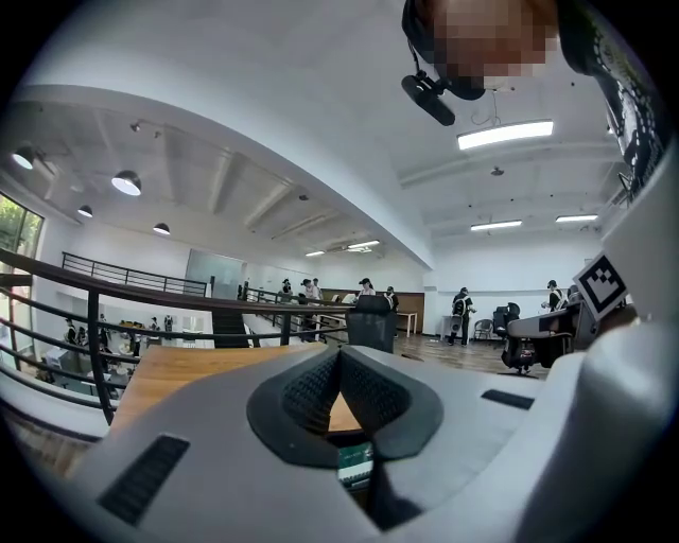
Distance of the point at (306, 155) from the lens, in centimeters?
133.9 centimeters.
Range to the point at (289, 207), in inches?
183.8 inches.
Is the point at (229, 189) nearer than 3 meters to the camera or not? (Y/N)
N.
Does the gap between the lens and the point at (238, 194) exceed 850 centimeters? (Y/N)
N.
